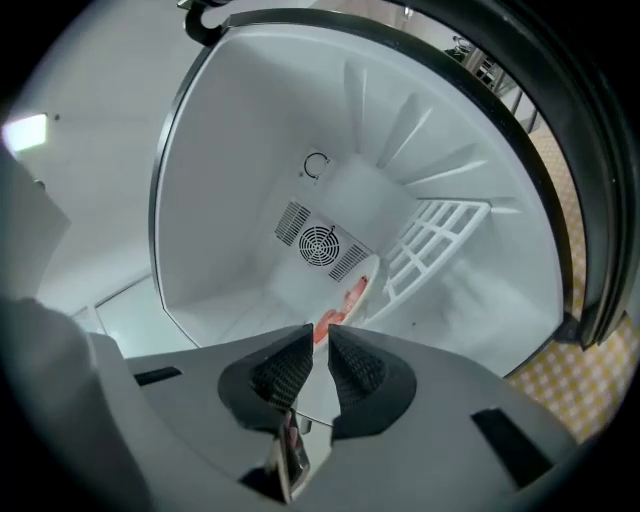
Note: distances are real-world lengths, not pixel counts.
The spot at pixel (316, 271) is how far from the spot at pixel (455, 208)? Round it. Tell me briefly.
Just about 0.26 metres.
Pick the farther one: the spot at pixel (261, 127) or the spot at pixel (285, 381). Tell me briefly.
The farther one is the spot at pixel (261, 127).
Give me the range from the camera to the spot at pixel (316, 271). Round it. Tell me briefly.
Roughly 0.32 metres from the viewpoint.
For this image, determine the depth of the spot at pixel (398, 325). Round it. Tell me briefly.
Looks like 0.30 metres.
